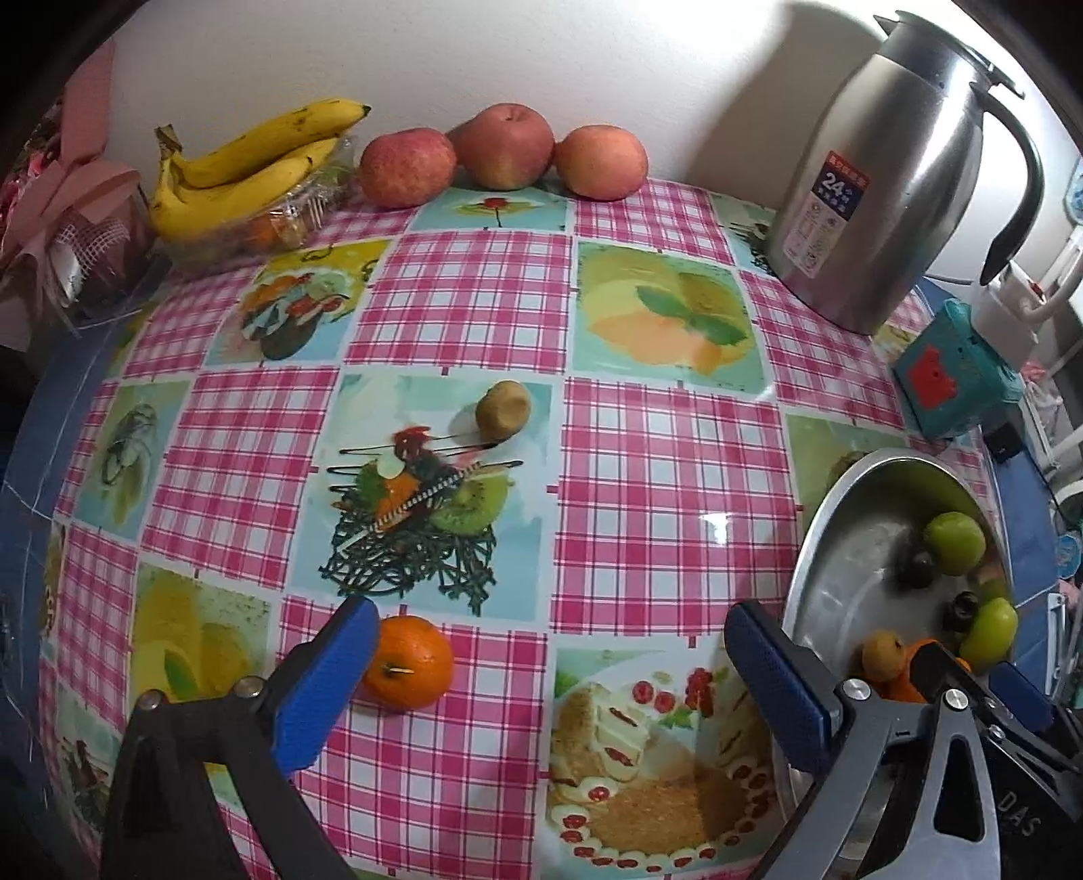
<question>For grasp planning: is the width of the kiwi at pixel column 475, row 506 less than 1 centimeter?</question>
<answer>No.</answer>
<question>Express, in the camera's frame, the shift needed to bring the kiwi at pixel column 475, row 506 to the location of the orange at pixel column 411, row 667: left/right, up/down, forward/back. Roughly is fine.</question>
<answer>Left 2 centimeters, then down 5 centimeters, then back 5 centimeters.</answer>
